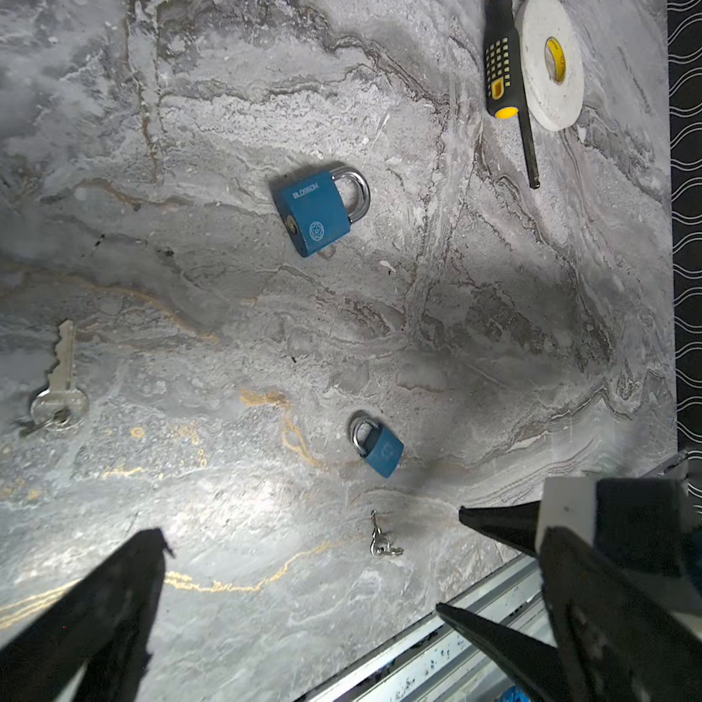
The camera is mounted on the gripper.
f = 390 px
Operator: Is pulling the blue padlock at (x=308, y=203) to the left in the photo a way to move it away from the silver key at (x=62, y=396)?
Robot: No
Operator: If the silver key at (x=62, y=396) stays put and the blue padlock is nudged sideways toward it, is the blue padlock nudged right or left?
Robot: Left
